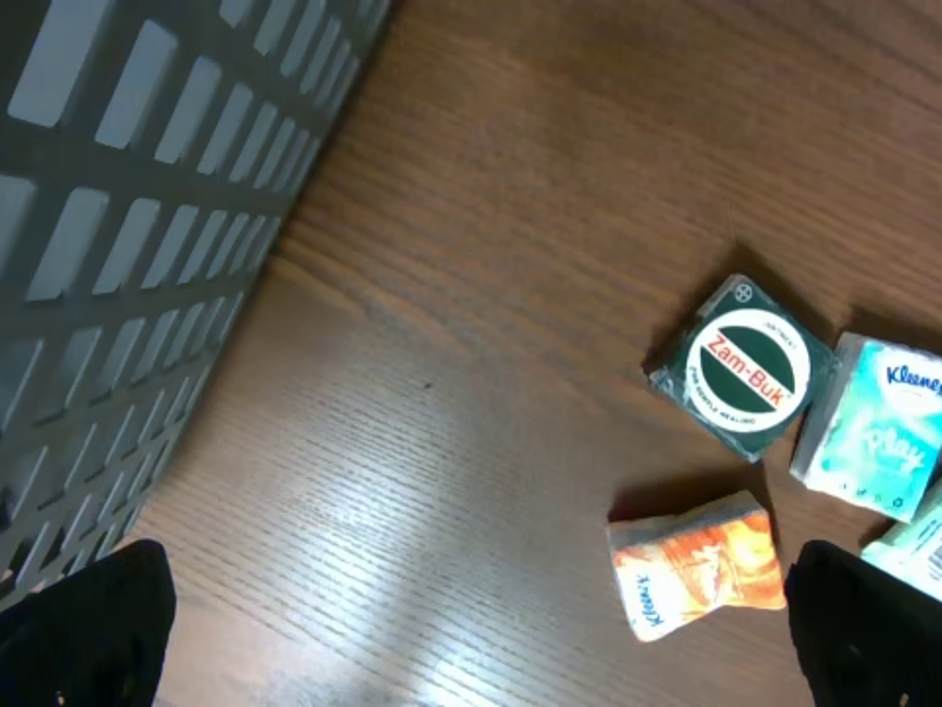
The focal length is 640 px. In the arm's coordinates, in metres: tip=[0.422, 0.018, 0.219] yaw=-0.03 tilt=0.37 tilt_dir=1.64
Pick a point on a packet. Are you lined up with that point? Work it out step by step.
Packet: pixel (693, 558)
Spot straight below the gripper: (488, 381)
Offset right in the picture ~ 0.095 m
Offset up in the picture ~ -0.075 m
Picture right, in the arm's axes = (cos(yaw), sin(yaw)) = (cos(-0.03), sin(-0.03)) = (1.000, -0.030)
Picture up, in the arm's axes = (-sin(yaw), cos(yaw)) = (0.030, 1.000)
Move = offset right * picture right + offset up * picture up = 0.095 * (1.000, -0.030) + (-0.075) * (0.030, 1.000) = (0.093, -0.078) m
New position = tip + move = (0.422, 0.018) + (0.093, -0.078) = (0.515, -0.060) m
Distance to move = sqrt(0.093**2 + (-0.078)**2) = 0.121 m
Lined up (within 0.02 m)? 0.121 >= 0.02, so no
